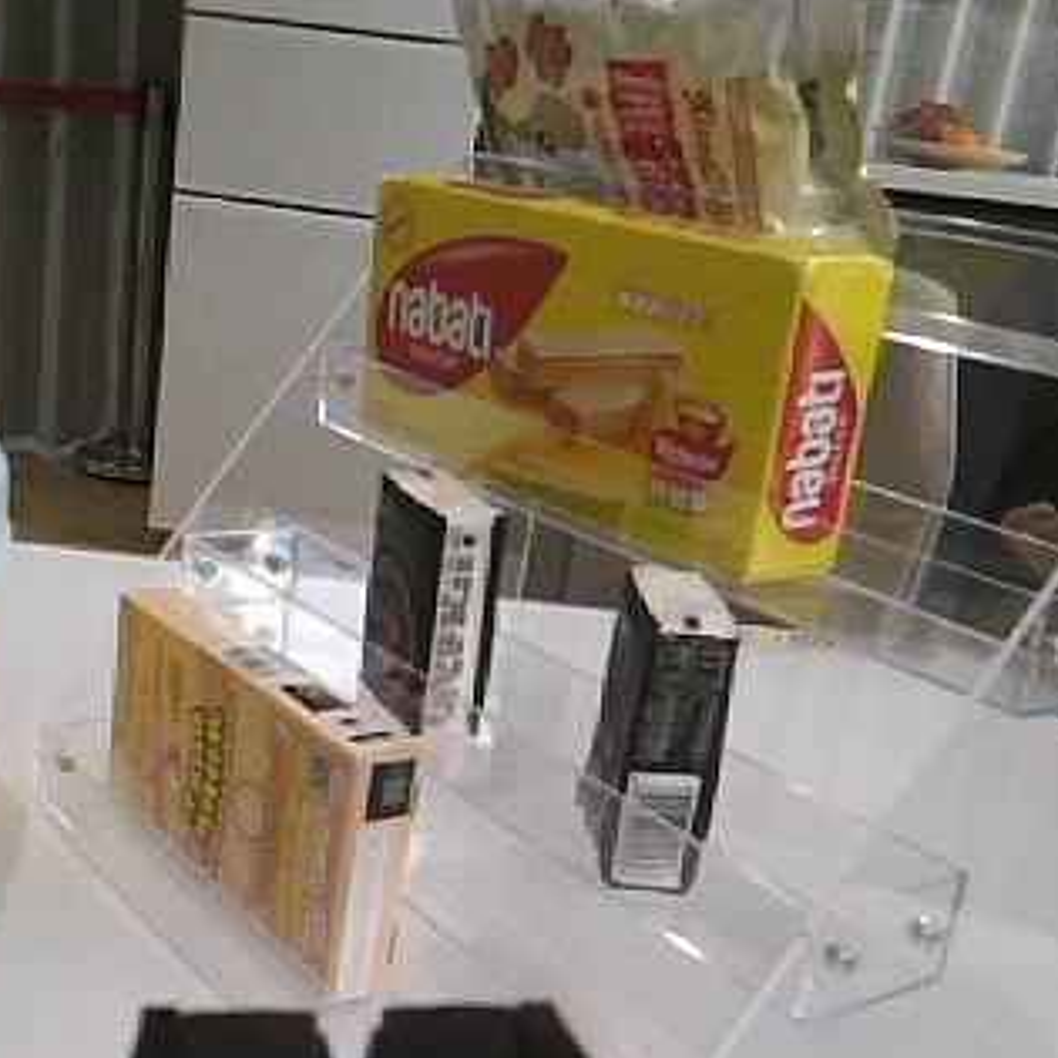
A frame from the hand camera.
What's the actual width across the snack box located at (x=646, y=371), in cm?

My estimate is 9.2cm.

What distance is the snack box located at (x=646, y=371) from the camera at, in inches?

It's about 18.9in away.

